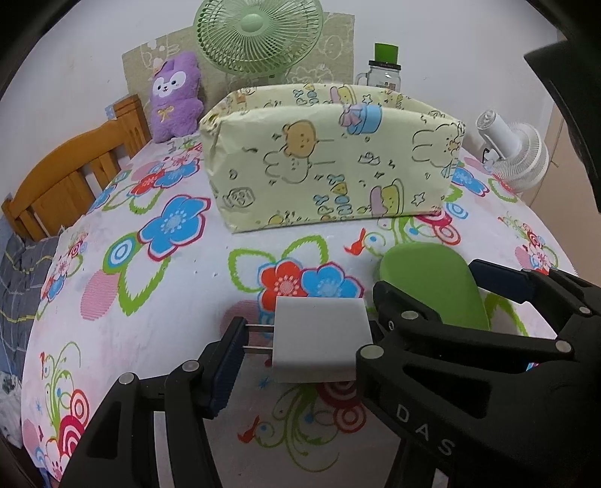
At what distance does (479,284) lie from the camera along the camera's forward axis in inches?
4.98

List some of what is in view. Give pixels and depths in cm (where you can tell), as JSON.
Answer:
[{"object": "green lid", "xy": [387, 53]}, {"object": "purple plush toy", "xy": [174, 98], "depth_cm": 34.4}, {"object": "white charger plug", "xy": [319, 338], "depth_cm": 9.7}, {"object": "counter", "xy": [150, 307], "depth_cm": 14.3}, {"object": "green fan", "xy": [259, 33]}, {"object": "wooden chair", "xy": [67, 176]}]

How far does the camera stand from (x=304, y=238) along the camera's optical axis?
181mm

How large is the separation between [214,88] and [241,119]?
19.98 inches

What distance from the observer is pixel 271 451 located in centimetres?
8.8

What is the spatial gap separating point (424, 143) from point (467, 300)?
113 millimetres

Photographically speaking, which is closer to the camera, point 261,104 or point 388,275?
point 388,275

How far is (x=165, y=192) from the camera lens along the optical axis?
9.68 inches

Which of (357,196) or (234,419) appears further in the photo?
(357,196)

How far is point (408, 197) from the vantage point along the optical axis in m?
0.17

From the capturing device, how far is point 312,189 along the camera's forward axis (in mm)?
158

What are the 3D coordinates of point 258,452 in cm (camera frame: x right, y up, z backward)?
(-2.2, -9.8, -8.7)

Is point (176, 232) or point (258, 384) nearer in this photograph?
point (258, 384)

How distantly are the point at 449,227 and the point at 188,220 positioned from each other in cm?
25.4

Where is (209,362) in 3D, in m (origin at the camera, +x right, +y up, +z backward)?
(-0.035, -0.037, -0.075)

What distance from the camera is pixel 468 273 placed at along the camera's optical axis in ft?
0.42

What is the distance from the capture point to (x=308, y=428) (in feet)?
0.32

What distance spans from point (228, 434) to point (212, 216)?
18.2 cm
